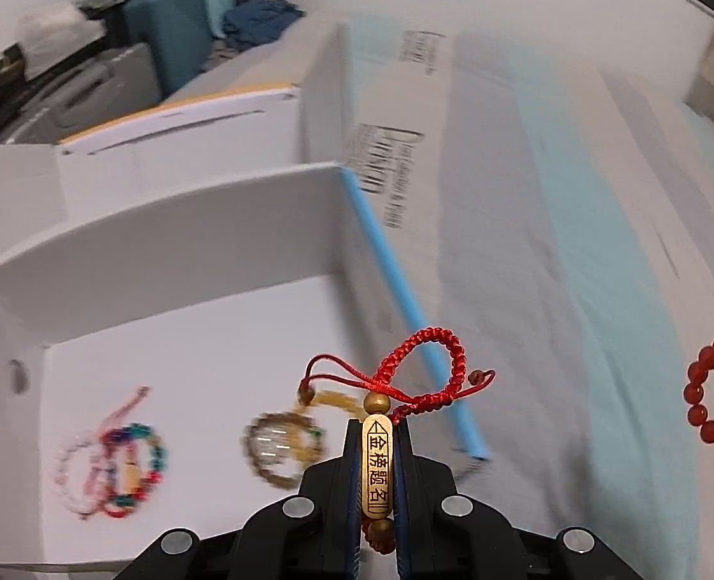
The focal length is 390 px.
The gold inscribed bar located at <378, 470> sits 9.6 cm from the camera.
In camera coordinates, the striped bedsheet located at <601, 241> has a depth of 43.1 cm.
Along the camera's viewing axis, the open white box located at <200, 202> is 27.2 cm out.
